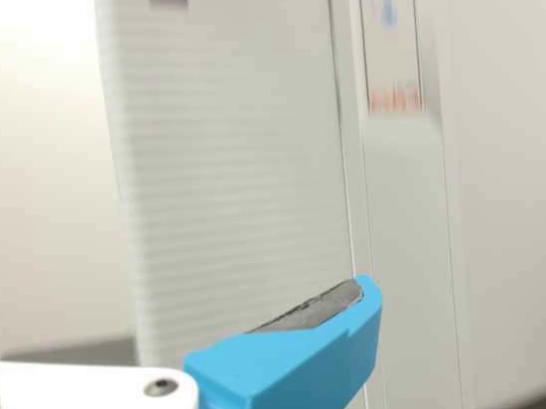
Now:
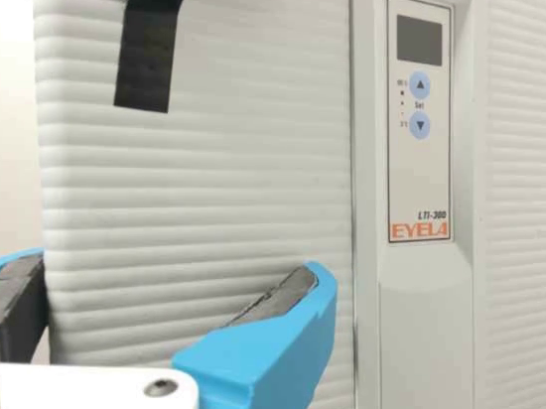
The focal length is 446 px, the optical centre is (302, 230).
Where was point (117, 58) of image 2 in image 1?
out of view
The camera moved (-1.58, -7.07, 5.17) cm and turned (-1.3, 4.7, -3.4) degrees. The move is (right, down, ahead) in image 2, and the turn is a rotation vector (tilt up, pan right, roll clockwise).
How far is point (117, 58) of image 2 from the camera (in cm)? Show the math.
Same point in image 1: out of view, so can't triangulate
Depth by eye: about 10.8 cm
